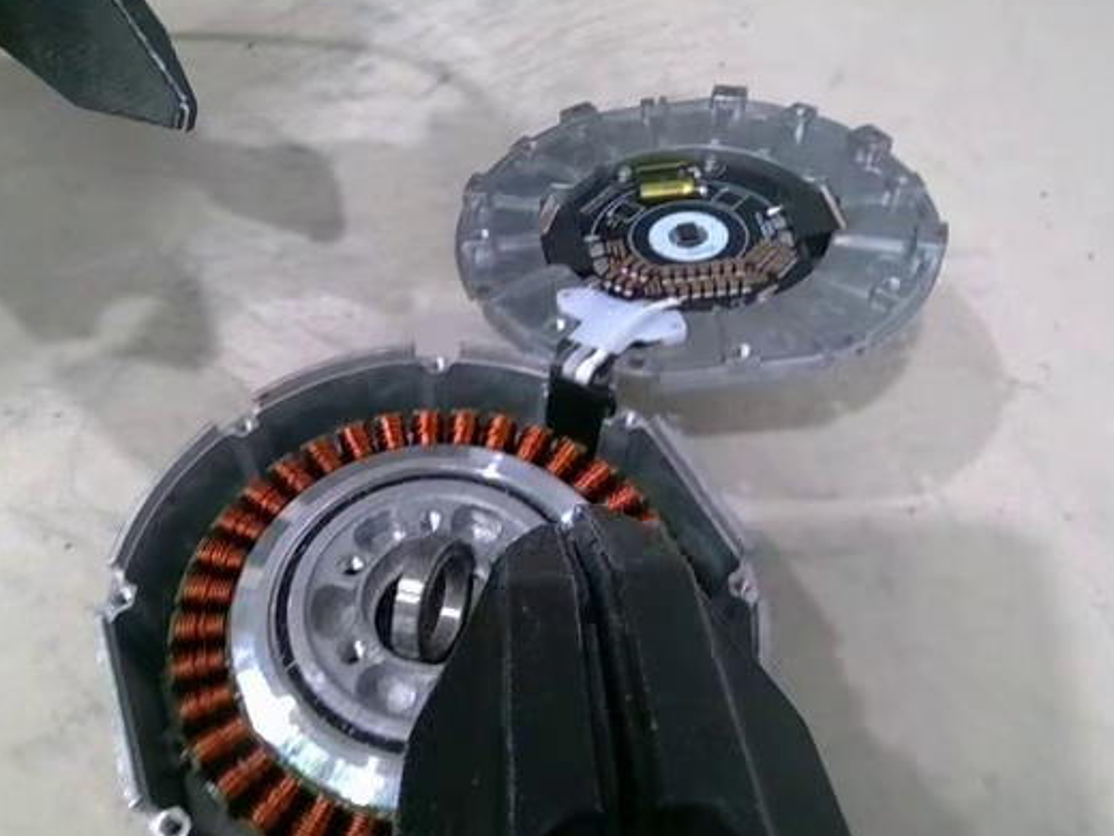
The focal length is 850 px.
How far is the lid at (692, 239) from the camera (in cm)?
16.3
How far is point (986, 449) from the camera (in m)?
0.175
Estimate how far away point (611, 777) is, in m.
0.062
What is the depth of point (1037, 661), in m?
0.147
